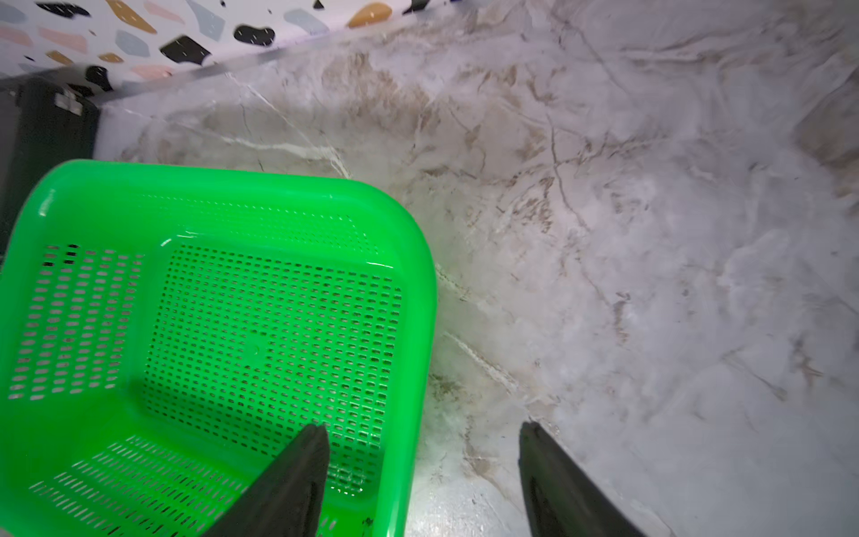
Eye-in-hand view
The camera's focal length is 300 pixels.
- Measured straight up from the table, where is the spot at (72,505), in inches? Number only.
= 3.2
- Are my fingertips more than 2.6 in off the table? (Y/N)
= Y.
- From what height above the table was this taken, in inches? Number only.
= 10.1
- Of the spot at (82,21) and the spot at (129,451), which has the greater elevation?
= spot at (82,21)
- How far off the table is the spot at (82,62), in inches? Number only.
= 1.0
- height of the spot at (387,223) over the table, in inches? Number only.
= 3.7
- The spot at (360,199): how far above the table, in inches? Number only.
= 3.9
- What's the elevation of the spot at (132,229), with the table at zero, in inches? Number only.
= 1.6
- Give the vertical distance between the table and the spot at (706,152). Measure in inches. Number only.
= 0.0
